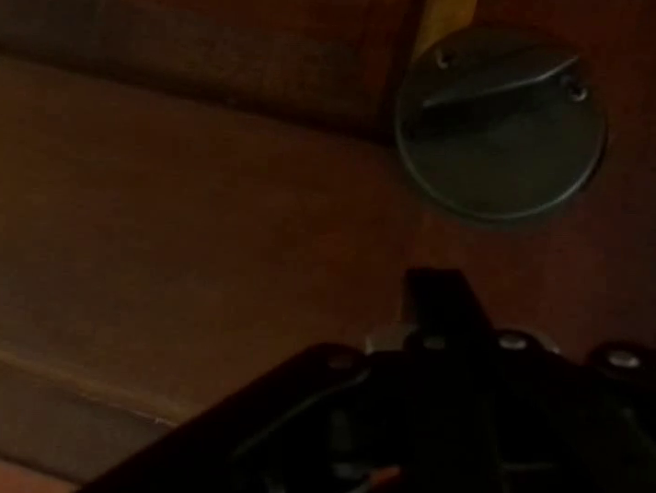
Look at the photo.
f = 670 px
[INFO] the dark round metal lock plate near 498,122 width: 5.9 cm
